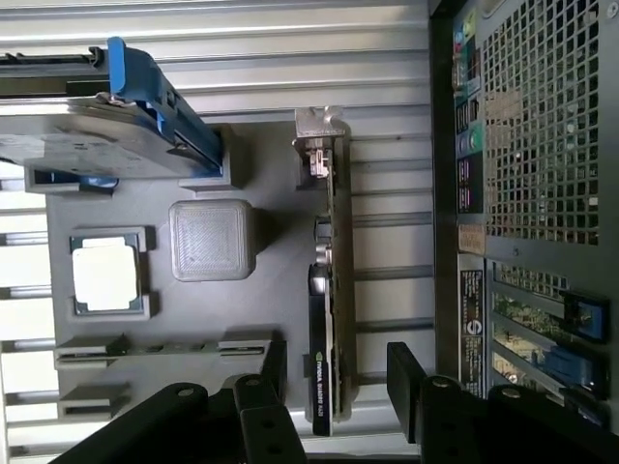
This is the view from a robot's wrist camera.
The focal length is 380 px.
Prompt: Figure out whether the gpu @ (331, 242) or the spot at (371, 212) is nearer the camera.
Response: gpu @ (331, 242)

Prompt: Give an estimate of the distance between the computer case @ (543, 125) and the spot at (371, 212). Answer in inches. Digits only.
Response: 5.1

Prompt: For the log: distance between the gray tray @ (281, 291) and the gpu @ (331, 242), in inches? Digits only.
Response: 3.6

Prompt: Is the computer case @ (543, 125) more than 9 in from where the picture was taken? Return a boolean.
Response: False

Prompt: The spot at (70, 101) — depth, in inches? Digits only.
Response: 4.8

